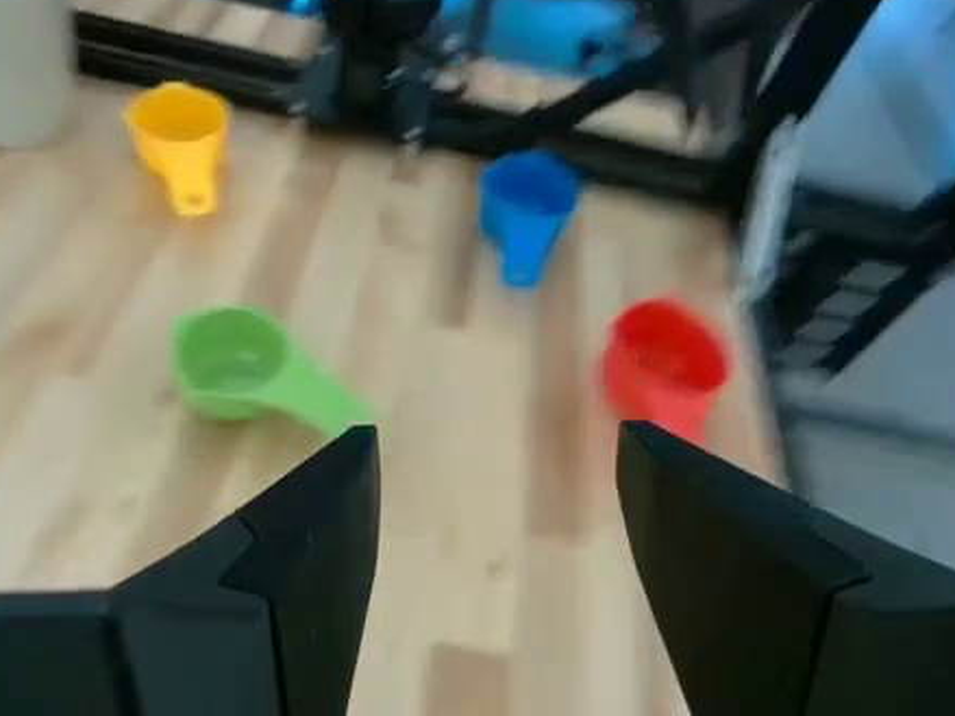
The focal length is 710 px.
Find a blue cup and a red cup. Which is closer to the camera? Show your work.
Blue cup: at (529, 183), depth ≈ 60.2 cm
Red cup: at (679, 366), depth ≈ 51.4 cm
Compare the depths: 51.4 < 60.2
Closer: red cup
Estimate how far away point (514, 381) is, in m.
0.510
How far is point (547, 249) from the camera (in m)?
0.554
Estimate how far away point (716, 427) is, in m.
0.515
